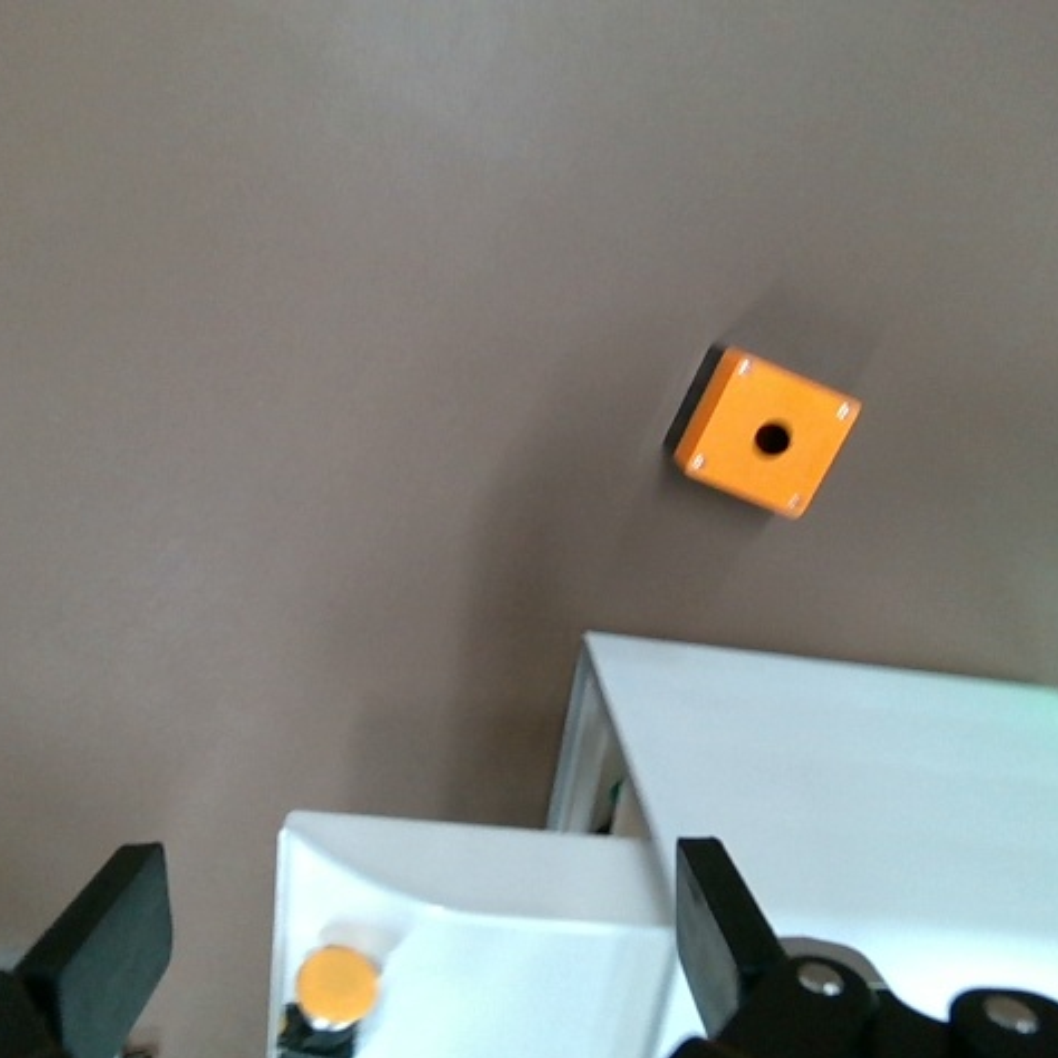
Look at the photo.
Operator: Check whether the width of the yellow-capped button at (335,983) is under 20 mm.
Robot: no
